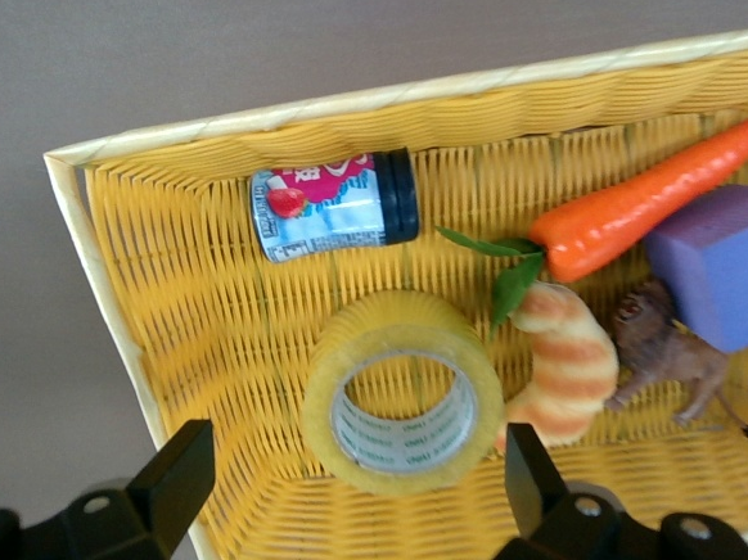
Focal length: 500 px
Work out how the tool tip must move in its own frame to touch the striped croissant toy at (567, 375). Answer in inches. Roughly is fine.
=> Using the gripper's own axes, the move from the fingertips to the striped croissant toy at (567, 375) is 4 inches to the right, 1 inch down and 5 inches forward.
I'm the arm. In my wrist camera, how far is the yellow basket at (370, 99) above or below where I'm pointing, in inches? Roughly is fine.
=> In the gripper's frame, the yellow basket sits relative to its pointing line, up or down, at 5 inches up.
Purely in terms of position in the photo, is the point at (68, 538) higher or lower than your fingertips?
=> In the photo, the point at (68, 538) appears lower than the fingertips.
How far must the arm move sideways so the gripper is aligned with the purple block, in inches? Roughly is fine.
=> Compared with the fingertips, the purple block sits off to the side by 7 inches to the right.
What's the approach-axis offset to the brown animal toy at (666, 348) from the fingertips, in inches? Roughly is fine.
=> To be level with the brown animal toy at (666, 348), the gripper must still advance 5 inches.
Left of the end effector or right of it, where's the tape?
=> In this image, the tape sits on the gripper's right.
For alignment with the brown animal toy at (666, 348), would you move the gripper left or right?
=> To center on the brown animal toy at (666, 348), the arm must translate right.
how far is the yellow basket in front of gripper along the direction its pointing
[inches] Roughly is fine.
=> The approach-axis offset between the TCP and the yellow basket is 2 inches.
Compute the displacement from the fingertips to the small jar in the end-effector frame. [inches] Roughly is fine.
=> Along the gripper's own axes, the small jar is offset from the fingertips by 1 inch to the left, 3 inches up and 3 inches forward.
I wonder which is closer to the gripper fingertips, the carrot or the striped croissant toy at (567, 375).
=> When the carrot and the striped croissant toy at (567, 375) are compared by distance to the fingertips, the closer is the striped croissant toy.
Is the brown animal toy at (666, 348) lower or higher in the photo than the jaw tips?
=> The brown animal toy at (666, 348) is higher in the photo.
